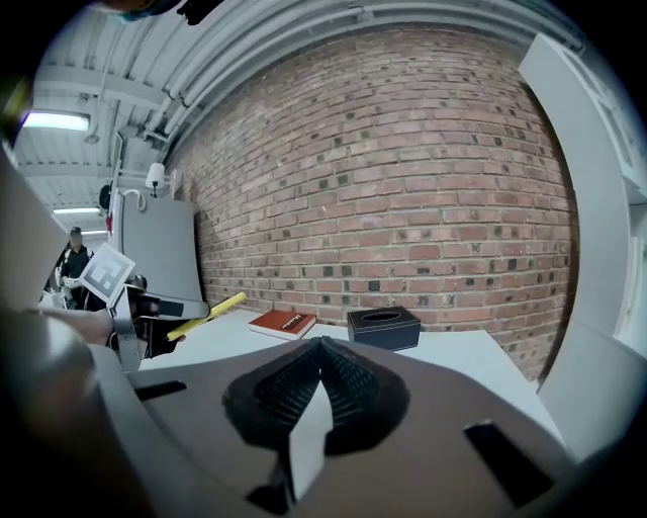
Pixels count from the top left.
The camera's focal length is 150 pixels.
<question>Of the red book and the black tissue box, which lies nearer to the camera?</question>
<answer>The black tissue box.</answer>
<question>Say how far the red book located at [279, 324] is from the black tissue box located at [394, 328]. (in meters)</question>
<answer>Approx. 0.420 meters.</answer>
